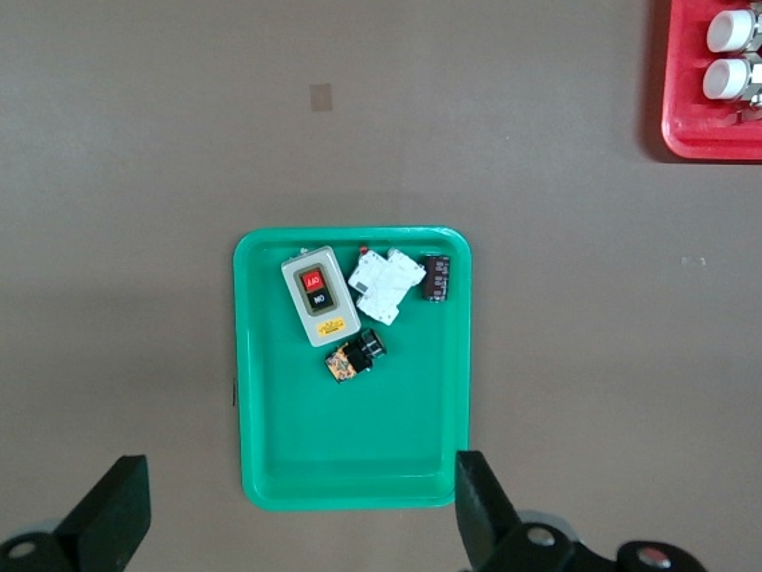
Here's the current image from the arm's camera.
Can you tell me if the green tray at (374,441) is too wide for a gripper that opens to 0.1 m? yes
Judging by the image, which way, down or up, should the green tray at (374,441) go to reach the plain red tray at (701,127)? up
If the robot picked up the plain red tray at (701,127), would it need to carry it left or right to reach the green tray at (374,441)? left
